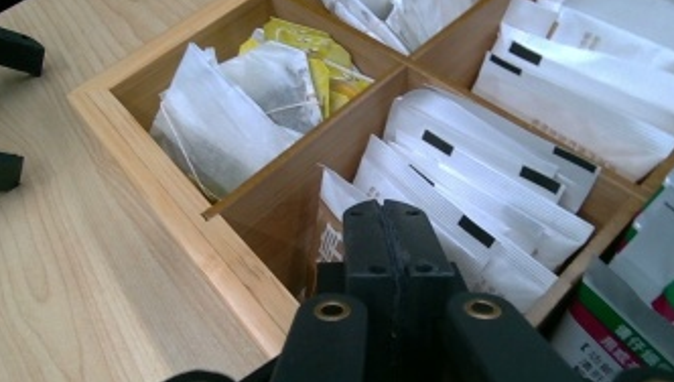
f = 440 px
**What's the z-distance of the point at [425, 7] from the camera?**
6.2 inches

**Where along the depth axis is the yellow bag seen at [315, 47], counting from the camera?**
5.7 inches

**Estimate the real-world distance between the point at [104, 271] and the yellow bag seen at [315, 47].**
5.4 inches

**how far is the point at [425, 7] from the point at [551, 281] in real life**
4.3 inches

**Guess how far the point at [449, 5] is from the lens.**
6.4 inches

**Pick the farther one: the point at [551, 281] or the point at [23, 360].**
The point at [23, 360]

